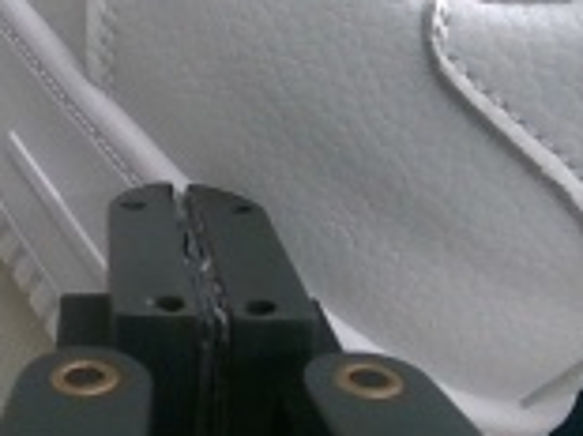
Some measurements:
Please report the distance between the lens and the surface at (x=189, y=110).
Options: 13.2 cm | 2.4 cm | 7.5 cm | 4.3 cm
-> 13.2 cm
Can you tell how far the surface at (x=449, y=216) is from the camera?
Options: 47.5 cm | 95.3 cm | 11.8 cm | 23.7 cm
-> 11.8 cm
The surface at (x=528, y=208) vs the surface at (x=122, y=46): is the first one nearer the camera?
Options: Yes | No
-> Yes
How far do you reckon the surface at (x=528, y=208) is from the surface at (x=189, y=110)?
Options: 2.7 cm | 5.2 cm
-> 5.2 cm
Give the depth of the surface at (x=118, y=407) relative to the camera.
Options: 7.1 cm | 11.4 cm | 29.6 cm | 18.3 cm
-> 7.1 cm
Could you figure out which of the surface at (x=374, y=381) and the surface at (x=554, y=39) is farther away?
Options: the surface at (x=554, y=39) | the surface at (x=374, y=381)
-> the surface at (x=554, y=39)
